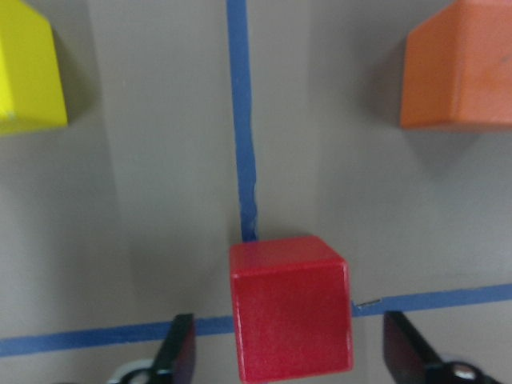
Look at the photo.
From the lens, the red block is about 15 centimeters away.
The gripper, to aim squarely at the red block, must move in the image up.
